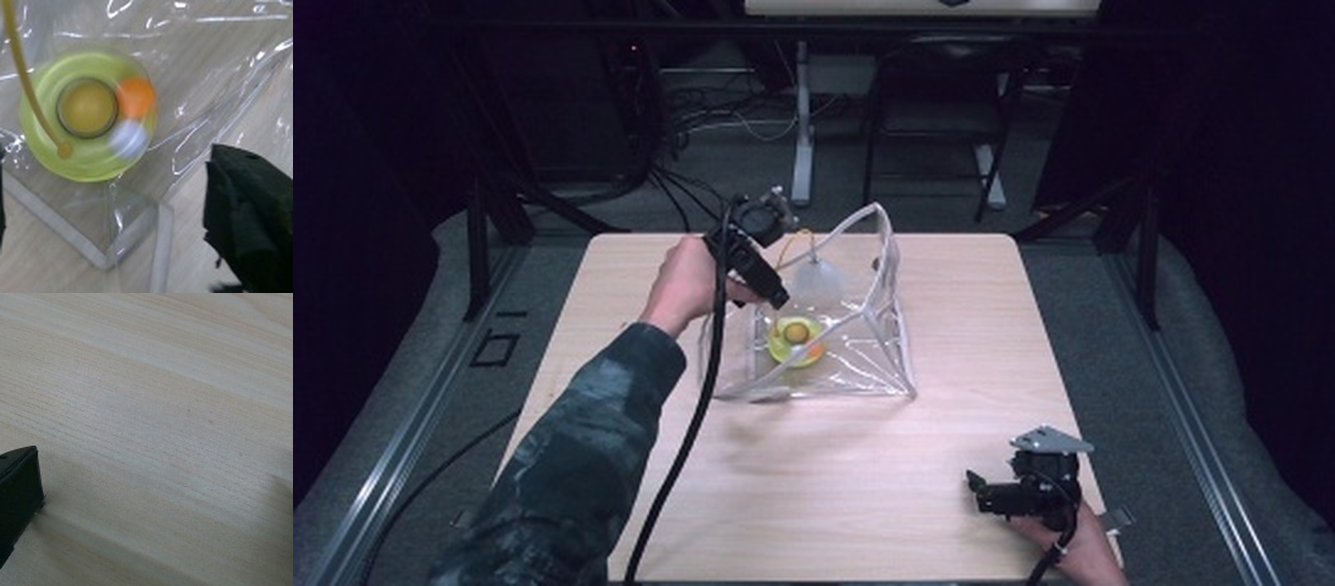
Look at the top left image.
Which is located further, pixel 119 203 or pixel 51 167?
pixel 119 203

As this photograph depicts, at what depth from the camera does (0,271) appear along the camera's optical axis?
280mm

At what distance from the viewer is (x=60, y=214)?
11.31 inches

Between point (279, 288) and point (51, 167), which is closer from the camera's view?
point (279, 288)

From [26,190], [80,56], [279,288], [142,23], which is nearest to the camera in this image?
[279,288]

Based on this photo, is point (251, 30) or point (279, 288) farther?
point (251, 30)

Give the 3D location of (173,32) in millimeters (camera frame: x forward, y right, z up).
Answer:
(312, 19, 85)

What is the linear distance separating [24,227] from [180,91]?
6.01 inches

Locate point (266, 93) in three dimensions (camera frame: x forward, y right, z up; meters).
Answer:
(0.317, 0.085, 0.039)

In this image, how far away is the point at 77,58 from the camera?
0.810ft

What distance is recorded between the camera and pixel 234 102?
1.027 feet

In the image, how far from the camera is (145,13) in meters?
0.311

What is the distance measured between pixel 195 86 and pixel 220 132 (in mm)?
38

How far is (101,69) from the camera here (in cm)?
24.9

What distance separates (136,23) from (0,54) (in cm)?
10.5

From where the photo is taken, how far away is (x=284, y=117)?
12.47 inches

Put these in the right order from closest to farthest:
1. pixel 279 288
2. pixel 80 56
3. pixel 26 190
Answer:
1. pixel 279 288
2. pixel 80 56
3. pixel 26 190

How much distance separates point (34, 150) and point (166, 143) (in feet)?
0.331

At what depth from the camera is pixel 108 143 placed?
246 millimetres

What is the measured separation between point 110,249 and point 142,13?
17.7cm

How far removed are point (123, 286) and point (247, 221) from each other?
22.5 centimetres

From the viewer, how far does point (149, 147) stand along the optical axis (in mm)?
302

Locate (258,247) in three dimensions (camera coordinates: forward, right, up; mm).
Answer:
(80, 20, -19)
